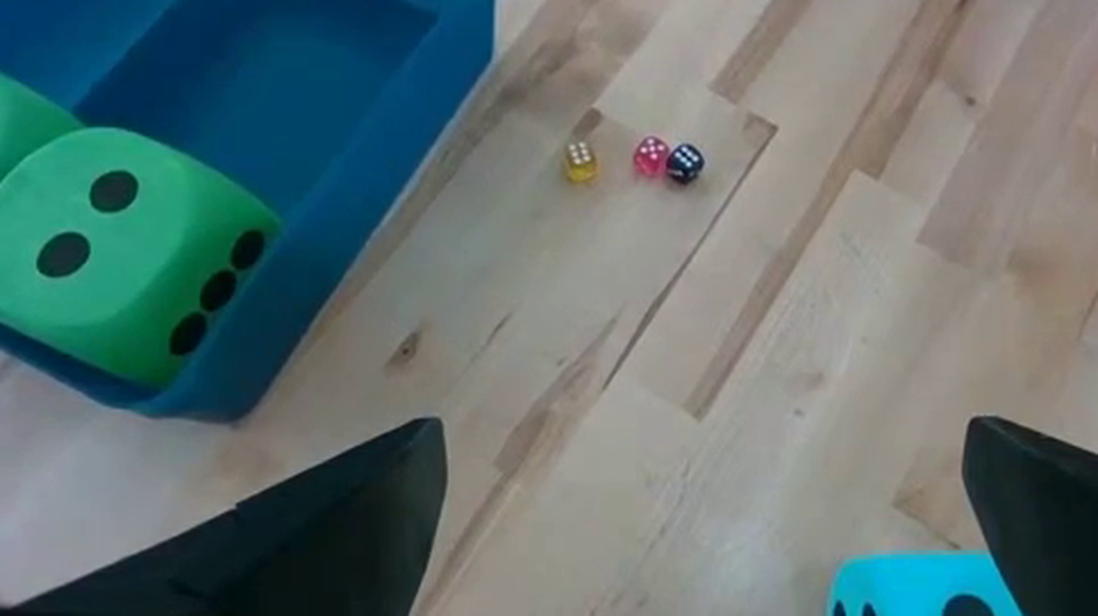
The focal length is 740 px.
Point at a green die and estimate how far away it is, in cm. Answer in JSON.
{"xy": [119, 237], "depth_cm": 25.3}
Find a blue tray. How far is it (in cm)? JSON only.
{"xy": [255, 28], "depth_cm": 38.5}
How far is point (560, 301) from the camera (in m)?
0.34
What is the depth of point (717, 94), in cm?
38.8
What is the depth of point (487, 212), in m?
0.36
